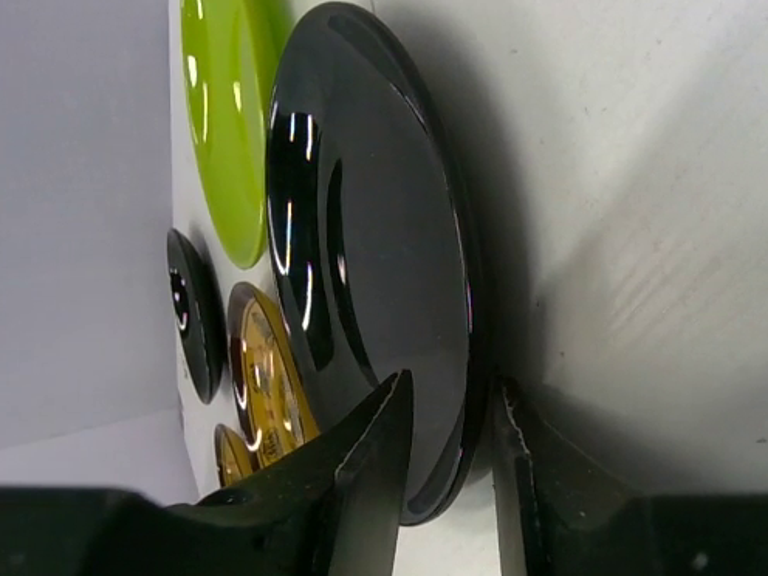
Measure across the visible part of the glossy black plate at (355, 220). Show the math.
Physical size ≈ 14.0 cm
Edge pixels: (313, 8), (434, 517)
Size in pixels = √((434 − 313)² + (517 − 8)²) = 523 px
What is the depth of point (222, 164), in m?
0.330
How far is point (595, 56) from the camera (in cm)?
10.8
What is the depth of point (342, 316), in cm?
21.9
